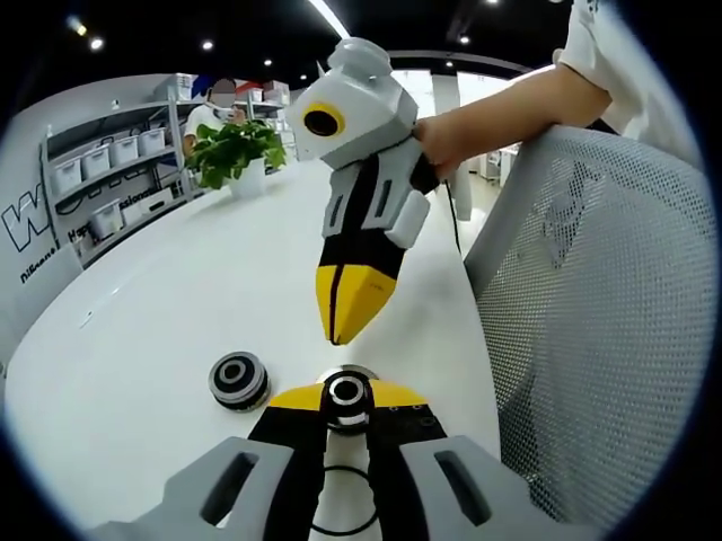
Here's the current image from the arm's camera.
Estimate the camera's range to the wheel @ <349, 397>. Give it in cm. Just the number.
12.0
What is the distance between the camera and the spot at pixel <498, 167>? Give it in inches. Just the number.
152.3
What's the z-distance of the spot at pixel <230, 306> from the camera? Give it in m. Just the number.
0.225
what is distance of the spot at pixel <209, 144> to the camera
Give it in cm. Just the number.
58.2
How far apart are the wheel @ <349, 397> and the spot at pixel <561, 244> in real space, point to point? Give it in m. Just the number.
0.199
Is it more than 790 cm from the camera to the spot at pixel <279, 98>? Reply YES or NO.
NO
